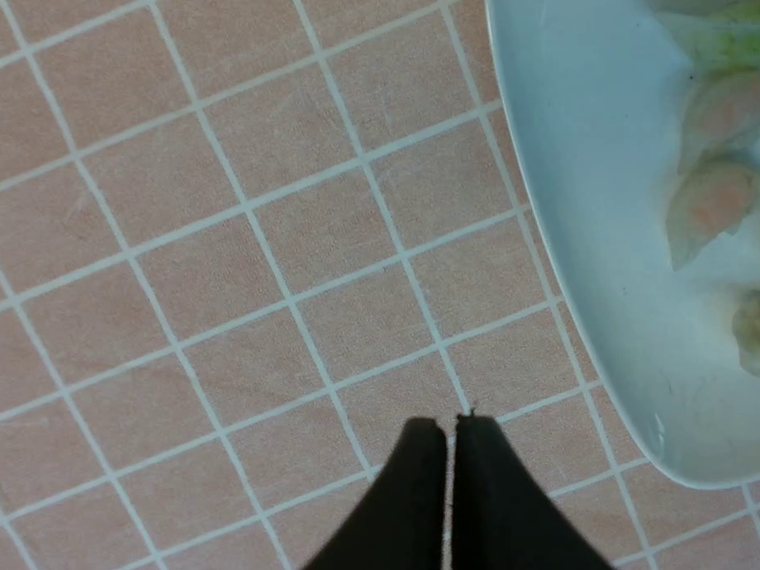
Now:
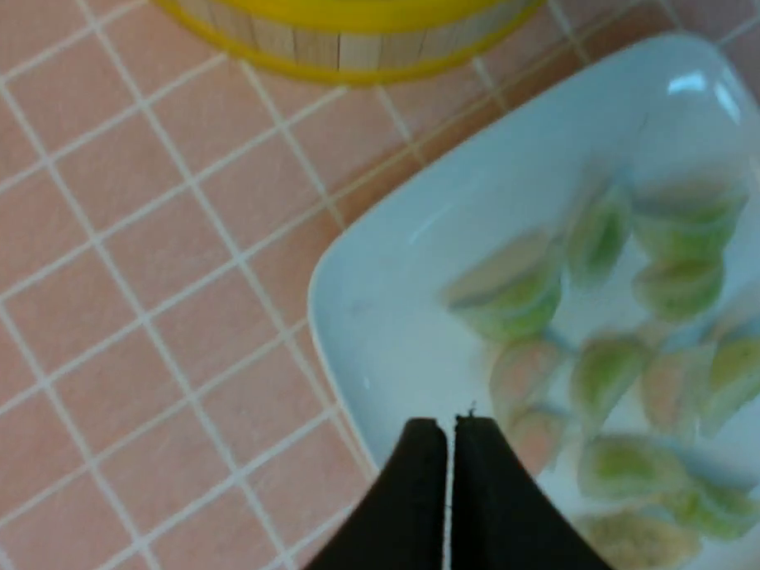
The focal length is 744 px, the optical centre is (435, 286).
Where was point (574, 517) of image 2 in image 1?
[739, 297]
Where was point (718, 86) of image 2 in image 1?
out of view
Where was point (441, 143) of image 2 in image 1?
out of view
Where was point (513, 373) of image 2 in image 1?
[722, 107]
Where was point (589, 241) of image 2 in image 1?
out of view
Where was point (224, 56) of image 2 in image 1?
out of view
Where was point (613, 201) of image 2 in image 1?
out of view
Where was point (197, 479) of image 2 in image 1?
[315, 155]
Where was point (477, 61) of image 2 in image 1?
out of view
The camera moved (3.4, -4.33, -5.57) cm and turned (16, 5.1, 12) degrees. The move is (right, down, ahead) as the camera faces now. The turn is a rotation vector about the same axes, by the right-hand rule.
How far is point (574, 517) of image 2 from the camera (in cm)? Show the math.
Same point in image 1: (739, 297)
Lens distortion: small
Corrected for the turn = (739, 297) rotated by (-16, -5.1, -12) degrees = (690, 448)
Parallax in x = 690 − 574 = 116 px
Pixels from centre = 690 − 435 = 255 px
Depth = (focal length × move right − pixels from centre × move ahead) / parallax = (744 × 3.4 − 255 × (-5.57)) / 116 = (2529.6 − (-1420.35)) / 116 = 3949.95 / 116 = 34.1 cm
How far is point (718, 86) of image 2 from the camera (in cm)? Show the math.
Same point in image 1: out of view, so can't triangulate
Estimated depth ≈ 35.7 cm
